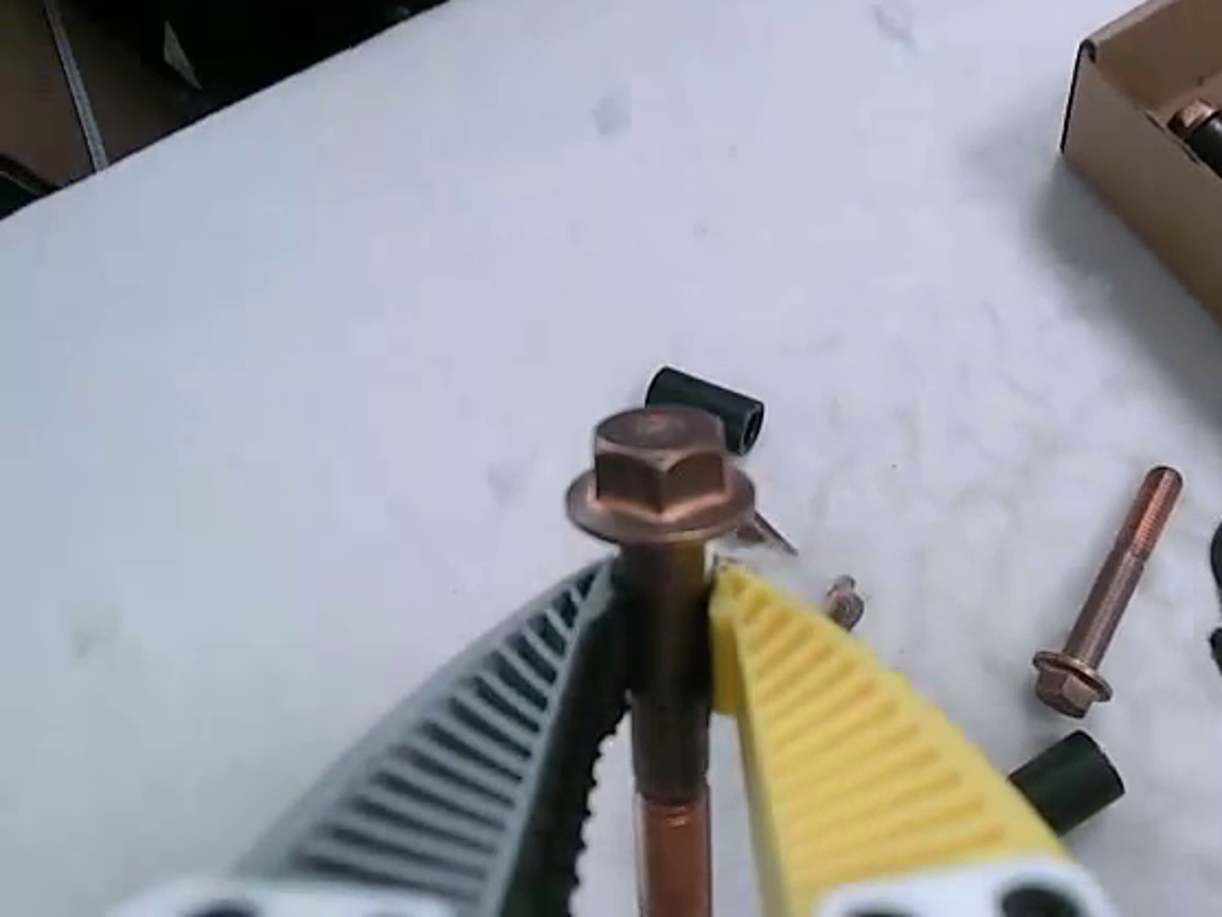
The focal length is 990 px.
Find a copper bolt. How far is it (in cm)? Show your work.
Position in the image: (1069, 685)
Endpoints: (1060, 712), (1132, 502)
Span in pixels = √((1132 − 1060)² + (712 − 502)²) = 222 px
Real span ≈ 6.4 cm
Depth = focal length × real span / span in pixels = 990 × 6.4 / 222 = 28.5 cm
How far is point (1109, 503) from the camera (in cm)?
29.7
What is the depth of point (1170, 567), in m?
0.282
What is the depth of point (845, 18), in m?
0.383
